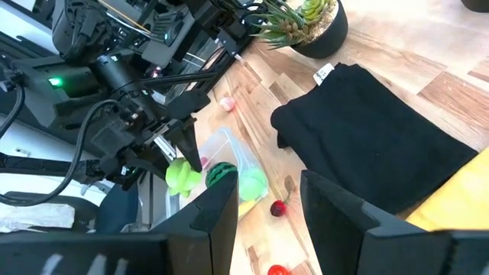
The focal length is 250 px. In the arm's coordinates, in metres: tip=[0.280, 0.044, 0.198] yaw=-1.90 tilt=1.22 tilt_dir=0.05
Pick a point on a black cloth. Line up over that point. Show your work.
Black cloth: pixel (362, 140)
Spot straight below the gripper: (418, 261)
Error right in the image ≈ -0.007 m
Error up in the image ≈ 0.136 m
Image right, in the arm's axes = (cos(yaw), sin(yaw)) = (cos(-1.90), sin(-1.90)) = (-0.323, -0.946)
Image up, in the arm's axes = (-sin(yaw), cos(yaw)) = (0.946, -0.323)
Move = error right × image right + error up × image up = -0.007 × (-0.323, -0.946) + 0.136 × (0.946, -0.323) = (0.131, -0.037) m
Goal = tip + move = (0.280, 0.044) + (0.131, -0.037) = (0.411, 0.007) m
Length of the move = √(0.131² + (-0.037)²) = 0.136 m
Lined up before moving (within 0.02 m)? 0.136 ≥ 0.02, so no
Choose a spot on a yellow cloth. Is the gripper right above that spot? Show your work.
Yellow cloth: pixel (454, 209)
Spot straight below the gripper: (418, 261)
Error right in the image ≈ 0.042 m
Error up in the image ≈ 0.034 m
Image right, in the arm's axes = (cos(yaw), sin(yaw)) = (cos(-1.90), sin(-1.90)) = (-0.323, -0.946)
Image up, in the arm's axes = (-sin(yaw), cos(yaw)) = (0.946, -0.323)
Move = error right × image right + error up × image up = 0.042 × (-0.323, -0.946) + 0.034 × (0.946, -0.323) = (0.019, -0.051) m
Goal = tip + move = (0.280, 0.044) + (0.019, -0.051) = (0.299, -0.007) m
Length of the move = √(0.019² + (-0.051)²) = 0.054 m
Lined up (within 0.02 m)? 0.054 ≥ 0.02, so no
